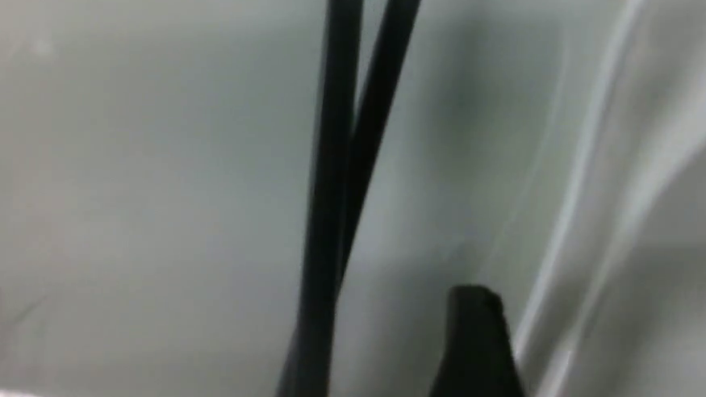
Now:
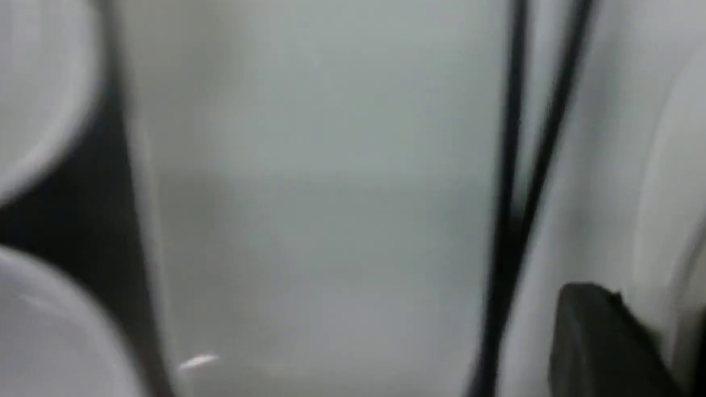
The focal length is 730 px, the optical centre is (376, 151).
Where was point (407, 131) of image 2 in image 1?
[247, 0]
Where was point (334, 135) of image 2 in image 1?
[137, 10]
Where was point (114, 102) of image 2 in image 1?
out of view
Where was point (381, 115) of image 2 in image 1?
out of view
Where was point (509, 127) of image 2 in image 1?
out of view
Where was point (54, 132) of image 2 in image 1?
out of view
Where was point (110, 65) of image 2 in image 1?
out of view
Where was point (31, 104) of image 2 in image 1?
out of view
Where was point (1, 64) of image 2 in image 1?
out of view
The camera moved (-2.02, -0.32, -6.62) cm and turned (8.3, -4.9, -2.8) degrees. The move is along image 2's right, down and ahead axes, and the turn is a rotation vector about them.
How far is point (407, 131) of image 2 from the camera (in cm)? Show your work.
In image 1: (247, 0)
Lens distortion: small
Without the rotation = (247, 0) rotated by (-8.3, 4.9, 2.8) degrees = (317, 104)
Shift in x = 317 − 407 = -90 px
Pixels from centre = 317 − 376 = -59 px
Depth = (focal length × move right − pixels from centre × move ahead) / shift = (730 × (-2.02) − (-59) × (-6.62)) / (-90) = (-1474.6 − 390.58) / (-90) = -1865.18 / (-90) = 20.7 cm
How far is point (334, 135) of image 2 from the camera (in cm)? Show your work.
In image 1: (137, 10)
Lens distortion: small
Without the rotation = (137, 10) rotated by (-8.3, 4.9, 2.8) degrees = (212, 110)
Shift in x = 212 − 334 = -122 px
Pixels from centre = 212 − 376 = -164 px
Depth = (focal length × move right − pixels from centre × move ahead) / shift = (730 × (-2.02) − (-164) × (-6.62)) / (-122) = (-1474.6 − 1085.68) / (-122) = -2560.28 / (-122) = 21.0 cm
